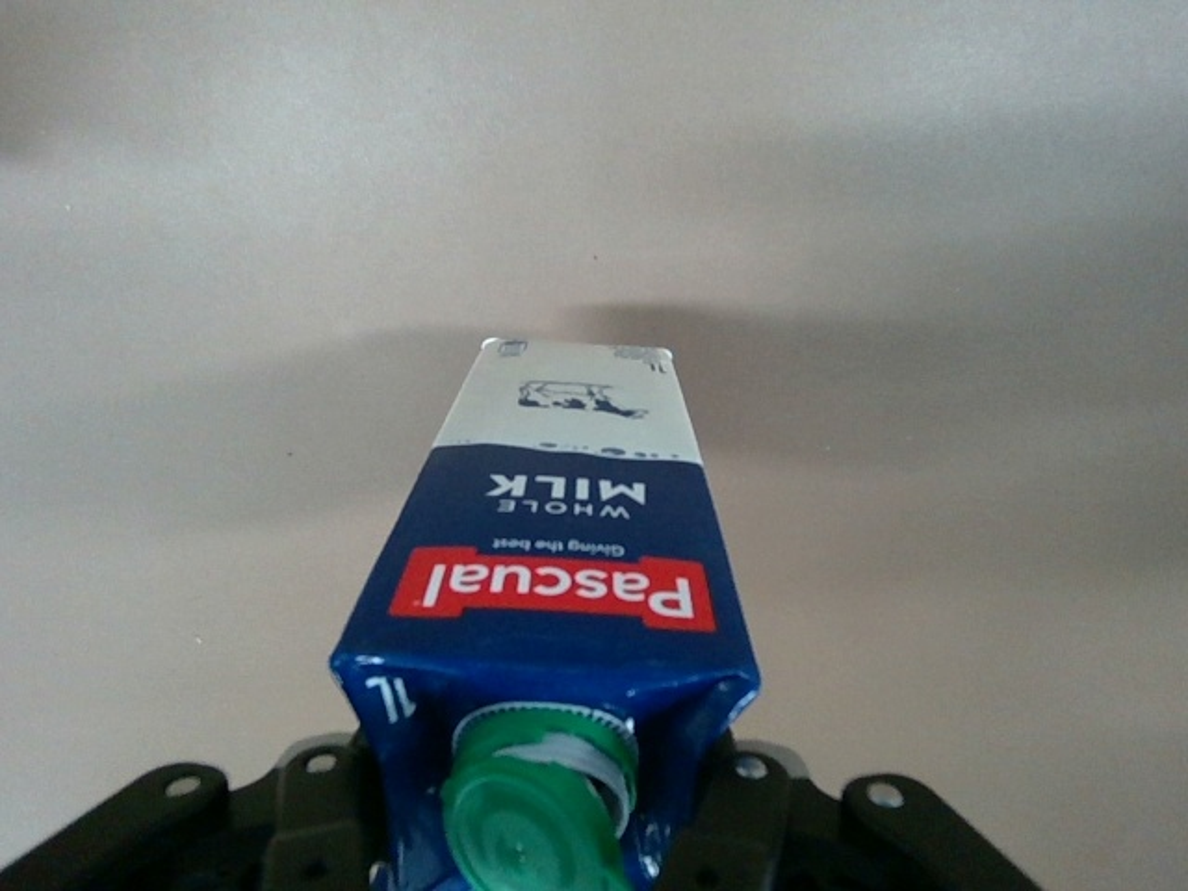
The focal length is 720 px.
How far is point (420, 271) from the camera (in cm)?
37.1
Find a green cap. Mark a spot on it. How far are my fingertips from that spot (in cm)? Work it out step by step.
Where the fingertips would meet: at (554, 725), depth ≈ 16.4 cm
Green cap: at (529, 799), depth ≈ 10.0 cm
Ahead = object depth - fingertip depth = 10.0 - 16.4 = -6.4 cm
Right of the fingertips ≈ 0.1 cm
Down from the fingertips ≈ -1.4 cm
Total distance = √(ahead² + right² + down²) = √((-6.4)² + 0.1² + (-1.4)²) = 6.6 cm
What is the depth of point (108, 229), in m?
0.362
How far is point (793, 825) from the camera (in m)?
0.107
